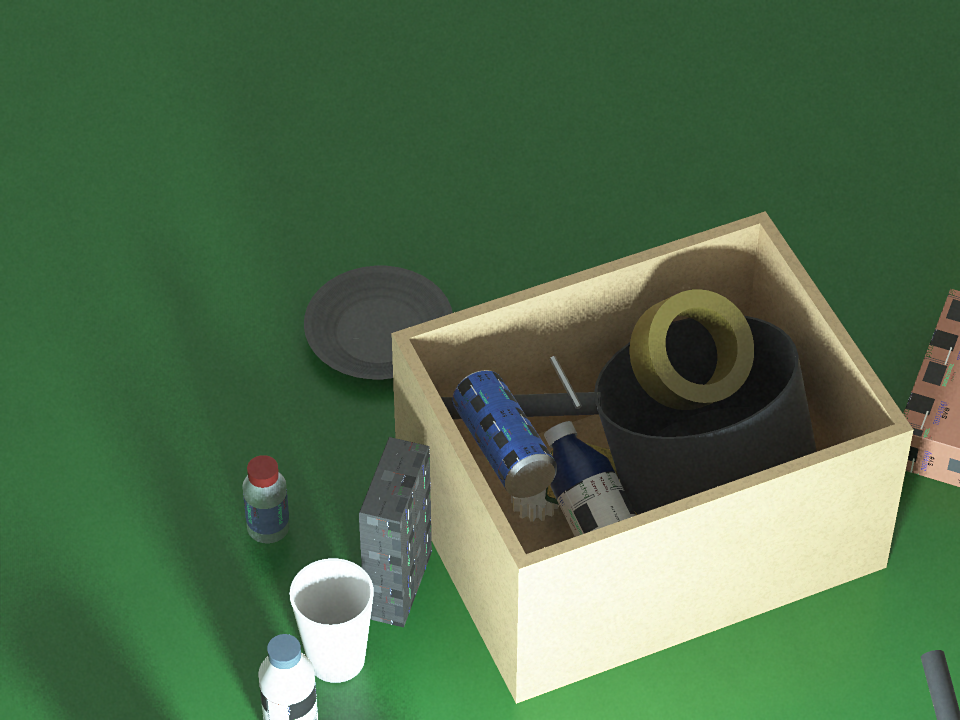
distance from the cup near (333, 616) to the bottle near (287, 682)? 0.5 ft or so.
distance from the surface at (109, 211) to the plate near (369, 317)? 1.1 ft or so.
distance from the surface at (27, 324) to the box near (397, 529)? 1.9 ft or so.
distance from the surface at (773, 584) to the surface at (557, 407)? 0.9 ft or so.
distance from the surface at (820, 350) to the surface at (850, 97)? 1.8 ft or so.
farther from camera: the plate near (369, 317) or the bottle near (287, 682)? The plate lies farther out.
Find the distance between the box near (397, 529) and the camera. 8.4 ft or so.
How far back from the lens is the surface at (557, 407)? The surface at (557, 407) sits about 8.7 ft away.
